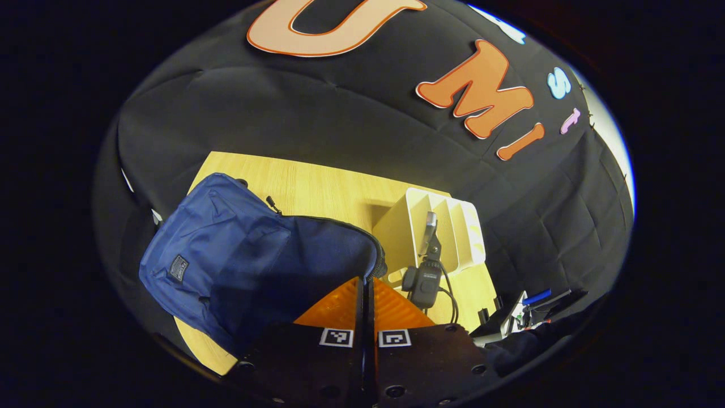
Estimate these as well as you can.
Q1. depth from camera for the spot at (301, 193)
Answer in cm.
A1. roughly 49.4cm

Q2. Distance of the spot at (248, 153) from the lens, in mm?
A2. roughly 465mm

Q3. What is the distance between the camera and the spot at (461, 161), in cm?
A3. roughly 62.8cm

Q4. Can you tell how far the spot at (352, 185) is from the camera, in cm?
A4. roughly 60.3cm

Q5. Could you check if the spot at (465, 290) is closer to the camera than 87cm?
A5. yes

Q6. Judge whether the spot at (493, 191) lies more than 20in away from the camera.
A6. yes

